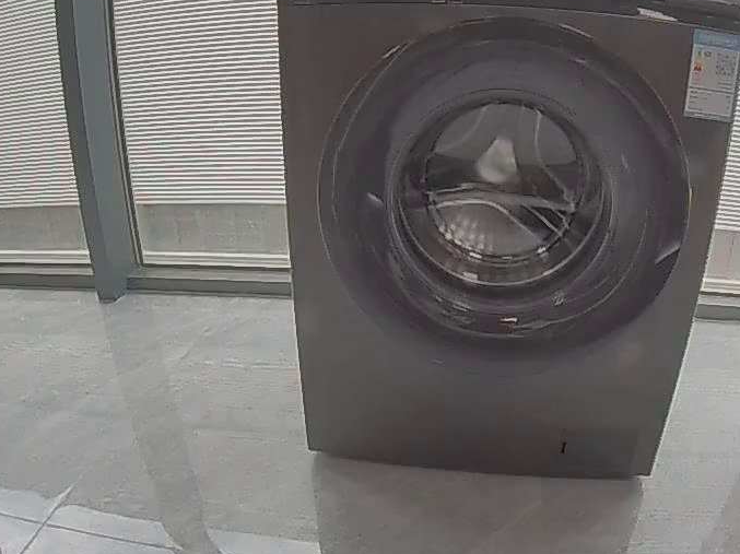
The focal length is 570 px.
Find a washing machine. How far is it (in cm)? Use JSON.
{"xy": [511, 90], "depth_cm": 66.7}
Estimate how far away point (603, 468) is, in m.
0.914
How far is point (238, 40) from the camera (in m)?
1.344
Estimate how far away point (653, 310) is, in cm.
77.6
